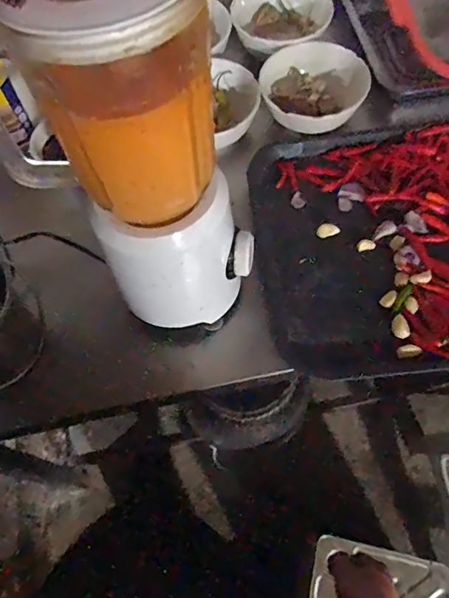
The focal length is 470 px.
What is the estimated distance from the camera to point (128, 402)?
0.538 m

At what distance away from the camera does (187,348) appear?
0.552m

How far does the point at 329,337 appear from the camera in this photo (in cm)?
54.7

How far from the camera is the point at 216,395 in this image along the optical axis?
54.5 cm

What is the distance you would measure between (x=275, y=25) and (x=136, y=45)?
62.6cm

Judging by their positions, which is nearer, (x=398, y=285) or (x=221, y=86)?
(x=398, y=285)

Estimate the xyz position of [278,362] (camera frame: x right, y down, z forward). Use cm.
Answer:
(6.3, 7.5, 54.6)

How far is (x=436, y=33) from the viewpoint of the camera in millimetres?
727

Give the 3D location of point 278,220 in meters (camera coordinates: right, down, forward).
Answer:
(0.070, -0.103, 0.611)

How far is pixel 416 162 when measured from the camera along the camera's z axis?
2.066 feet

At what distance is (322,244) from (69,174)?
0.324 meters

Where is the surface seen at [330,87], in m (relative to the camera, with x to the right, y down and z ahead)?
(0.153, -0.305, 0.672)

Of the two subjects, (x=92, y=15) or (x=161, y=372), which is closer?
(x=92, y=15)

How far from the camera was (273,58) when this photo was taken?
2.226 feet

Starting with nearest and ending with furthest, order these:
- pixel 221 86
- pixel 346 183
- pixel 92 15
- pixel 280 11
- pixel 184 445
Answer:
1. pixel 92 15
2. pixel 184 445
3. pixel 346 183
4. pixel 221 86
5. pixel 280 11

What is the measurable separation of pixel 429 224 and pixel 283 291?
20.2 centimetres

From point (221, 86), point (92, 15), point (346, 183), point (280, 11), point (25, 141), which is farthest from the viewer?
point (280, 11)

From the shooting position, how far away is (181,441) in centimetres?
53.9

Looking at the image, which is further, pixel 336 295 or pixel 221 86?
pixel 221 86

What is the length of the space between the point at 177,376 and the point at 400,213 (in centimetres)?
34.7

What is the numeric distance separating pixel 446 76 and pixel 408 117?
0.372 feet

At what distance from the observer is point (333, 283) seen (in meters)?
0.570

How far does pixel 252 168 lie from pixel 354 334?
0.890 feet
